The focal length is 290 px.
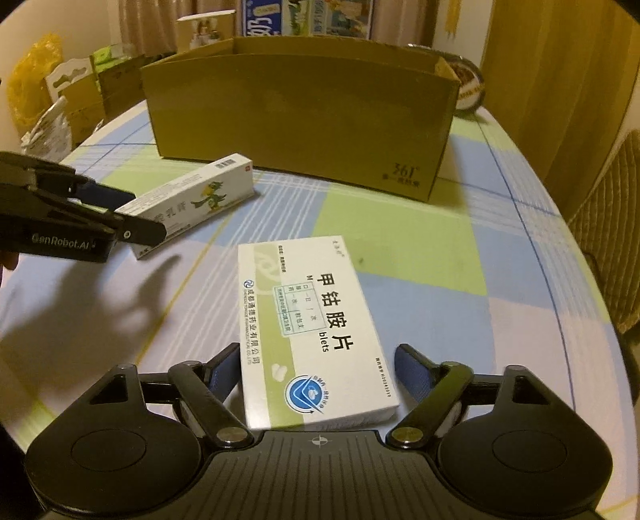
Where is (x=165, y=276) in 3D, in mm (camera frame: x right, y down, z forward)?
(-110, 1, 198)

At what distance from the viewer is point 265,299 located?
0.142 metres

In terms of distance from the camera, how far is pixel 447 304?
194 mm

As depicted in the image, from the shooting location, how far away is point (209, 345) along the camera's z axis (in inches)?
6.52

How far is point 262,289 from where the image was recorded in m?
0.146

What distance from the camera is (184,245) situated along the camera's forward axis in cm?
22.0

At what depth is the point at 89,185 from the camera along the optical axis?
0.184m

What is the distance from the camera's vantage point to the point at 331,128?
0.242 metres

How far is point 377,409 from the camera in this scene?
110 millimetres

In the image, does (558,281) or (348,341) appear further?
(558,281)

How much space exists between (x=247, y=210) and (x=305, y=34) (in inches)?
18.73

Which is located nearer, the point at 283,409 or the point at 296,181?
the point at 283,409

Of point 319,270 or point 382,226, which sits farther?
point 382,226

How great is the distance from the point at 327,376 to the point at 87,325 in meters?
0.174

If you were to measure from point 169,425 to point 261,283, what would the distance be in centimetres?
9.8

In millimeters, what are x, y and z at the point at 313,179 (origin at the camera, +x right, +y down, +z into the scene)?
(-3, -96, 289)

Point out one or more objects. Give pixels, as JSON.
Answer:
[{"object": "wooden door", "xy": [560, 80]}]

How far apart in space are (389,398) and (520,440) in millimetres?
69
